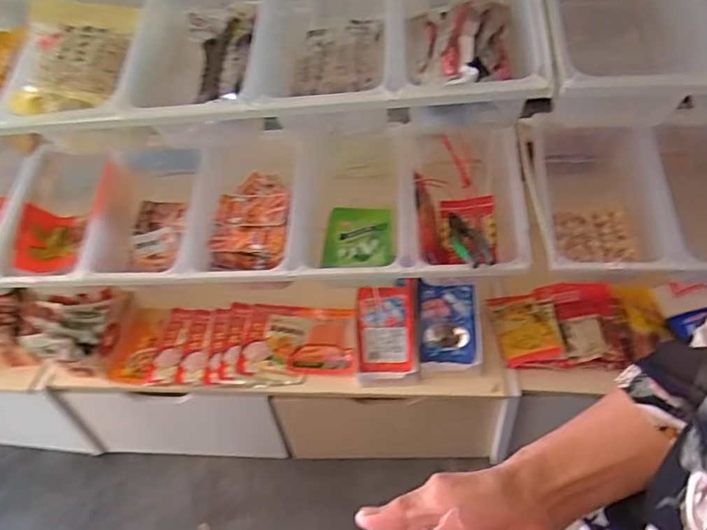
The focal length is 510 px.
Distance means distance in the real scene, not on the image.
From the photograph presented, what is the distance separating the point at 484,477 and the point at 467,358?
73.4 cm

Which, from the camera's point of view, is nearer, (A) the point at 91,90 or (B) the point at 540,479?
(B) the point at 540,479

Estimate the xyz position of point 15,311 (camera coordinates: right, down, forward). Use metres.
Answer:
(-0.730, 0.099, 1.127)

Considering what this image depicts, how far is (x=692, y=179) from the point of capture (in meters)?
1.08

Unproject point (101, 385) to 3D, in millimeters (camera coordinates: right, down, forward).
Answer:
(-548, 260, 1142)

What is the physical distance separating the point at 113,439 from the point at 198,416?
0.871 ft

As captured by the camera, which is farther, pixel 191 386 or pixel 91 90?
pixel 191 386

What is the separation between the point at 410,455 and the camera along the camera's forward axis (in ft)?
4.19

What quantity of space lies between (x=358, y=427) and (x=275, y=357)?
277 mm

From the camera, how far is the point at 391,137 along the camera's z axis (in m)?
0.98

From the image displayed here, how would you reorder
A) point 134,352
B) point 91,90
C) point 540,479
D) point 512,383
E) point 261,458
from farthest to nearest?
point 261,458, point 134,352, point 512,383, point 91,90, point 540,479

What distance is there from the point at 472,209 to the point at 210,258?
51.1 centimetres

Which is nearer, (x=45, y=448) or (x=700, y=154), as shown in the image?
(x=700, y=154)

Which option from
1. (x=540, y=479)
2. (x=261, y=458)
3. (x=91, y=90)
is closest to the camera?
(x=540, y=479)

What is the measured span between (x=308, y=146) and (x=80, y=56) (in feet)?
1.28

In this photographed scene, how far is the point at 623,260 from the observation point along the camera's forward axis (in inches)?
34.14

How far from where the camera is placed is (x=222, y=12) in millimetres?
878

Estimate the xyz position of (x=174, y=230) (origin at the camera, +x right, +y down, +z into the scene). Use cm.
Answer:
(-37.7, -7.4, 108.9)

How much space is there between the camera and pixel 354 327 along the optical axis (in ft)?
3.68

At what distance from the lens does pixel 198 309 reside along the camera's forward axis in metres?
1.24

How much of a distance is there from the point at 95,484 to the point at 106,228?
69.9 cm

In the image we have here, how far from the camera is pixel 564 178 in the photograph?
103.8 centimetres

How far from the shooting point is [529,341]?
1061 mm
